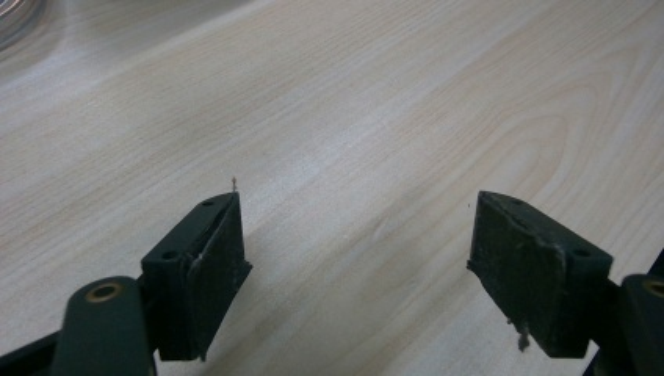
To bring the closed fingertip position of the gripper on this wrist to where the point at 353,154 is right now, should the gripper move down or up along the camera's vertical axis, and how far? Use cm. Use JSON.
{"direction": "up", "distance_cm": 2.1}

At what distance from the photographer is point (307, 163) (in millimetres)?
132

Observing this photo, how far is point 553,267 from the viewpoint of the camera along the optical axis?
6.5 centimetres

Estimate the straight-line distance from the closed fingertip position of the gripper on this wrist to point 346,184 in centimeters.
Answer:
2.0

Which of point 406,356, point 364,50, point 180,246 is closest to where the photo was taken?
point 180,246

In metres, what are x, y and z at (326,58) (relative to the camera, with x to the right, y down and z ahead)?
(-0.003, -0.059, 0.154)

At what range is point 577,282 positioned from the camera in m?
0.063

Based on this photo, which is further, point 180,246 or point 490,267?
point 490,267

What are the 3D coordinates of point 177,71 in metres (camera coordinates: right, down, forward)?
(-0.065, -0.049, 0.142)

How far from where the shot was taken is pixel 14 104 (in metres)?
0.127

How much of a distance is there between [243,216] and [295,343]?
0.046 metres

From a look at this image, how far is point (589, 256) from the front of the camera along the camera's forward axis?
2.49 inches

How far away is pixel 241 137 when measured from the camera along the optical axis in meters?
0.133

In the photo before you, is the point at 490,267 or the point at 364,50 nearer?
the point at 490,267

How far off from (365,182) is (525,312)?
71 mm

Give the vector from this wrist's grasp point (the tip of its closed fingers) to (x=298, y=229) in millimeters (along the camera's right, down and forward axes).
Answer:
(-22, 7, 8)

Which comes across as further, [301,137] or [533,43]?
[533,43]

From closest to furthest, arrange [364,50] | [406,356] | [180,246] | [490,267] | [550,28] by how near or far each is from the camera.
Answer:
[180,246] < [490,267] < [406,356] < [364,50] < [550,28]

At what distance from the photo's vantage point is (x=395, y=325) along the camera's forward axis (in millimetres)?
113

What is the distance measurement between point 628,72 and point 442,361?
0.586 ft

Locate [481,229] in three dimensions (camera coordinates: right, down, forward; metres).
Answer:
(0.040, 0.011, 0.091)

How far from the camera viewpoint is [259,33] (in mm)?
155

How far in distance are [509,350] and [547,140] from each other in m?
0.093

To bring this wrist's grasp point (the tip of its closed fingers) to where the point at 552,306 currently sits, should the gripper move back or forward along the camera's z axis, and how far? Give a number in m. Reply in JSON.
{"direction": "back", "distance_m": 0.047}

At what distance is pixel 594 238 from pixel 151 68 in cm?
19.4

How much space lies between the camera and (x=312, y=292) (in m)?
0.114

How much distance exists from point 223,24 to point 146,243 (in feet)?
0.337
